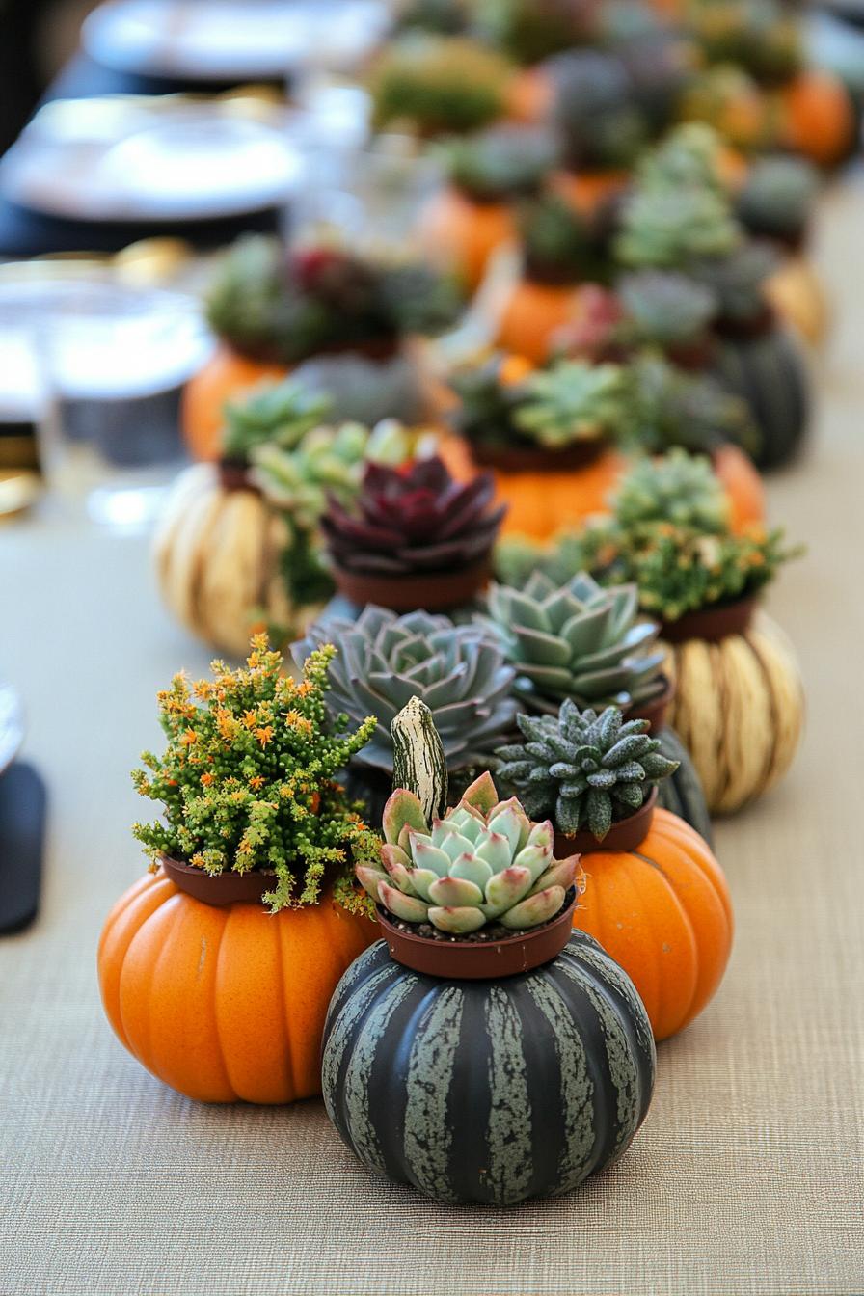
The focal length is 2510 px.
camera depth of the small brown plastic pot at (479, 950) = 74 centimetres
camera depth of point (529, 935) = 74 centimetres
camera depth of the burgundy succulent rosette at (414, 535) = 94 centimetres
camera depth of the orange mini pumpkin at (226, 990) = 79 centimetres
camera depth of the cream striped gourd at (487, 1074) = 73 centimetres
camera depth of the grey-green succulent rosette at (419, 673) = 84 centimetres
